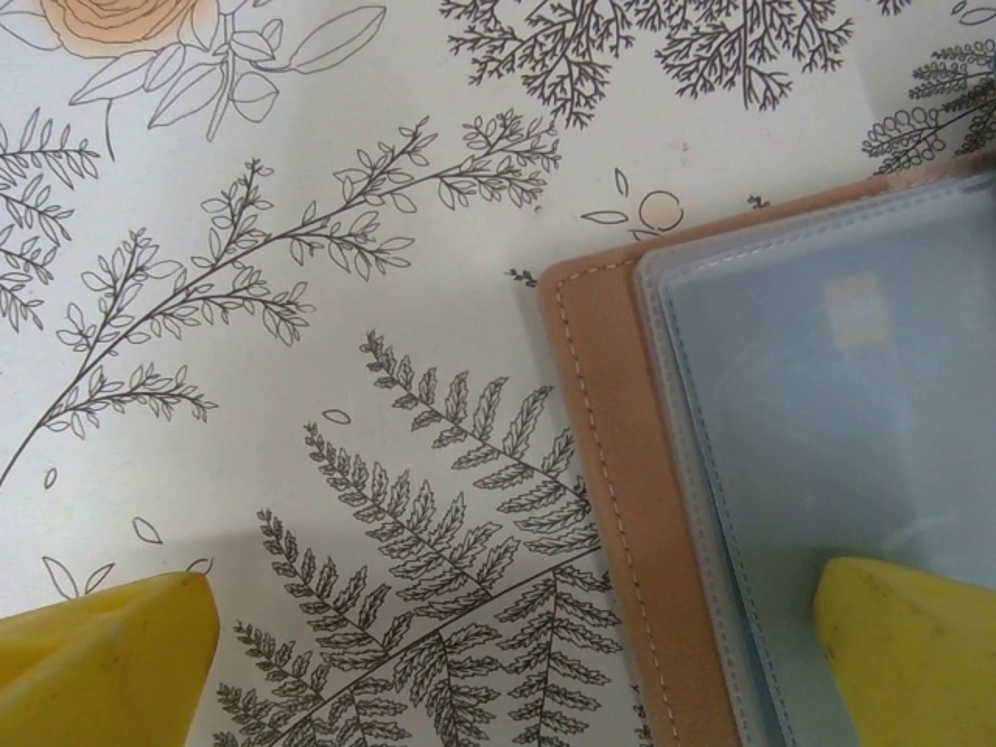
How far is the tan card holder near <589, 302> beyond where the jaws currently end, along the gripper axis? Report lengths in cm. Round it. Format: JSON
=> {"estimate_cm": 3}
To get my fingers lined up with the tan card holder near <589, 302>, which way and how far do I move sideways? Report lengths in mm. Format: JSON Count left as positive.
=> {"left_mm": -13}
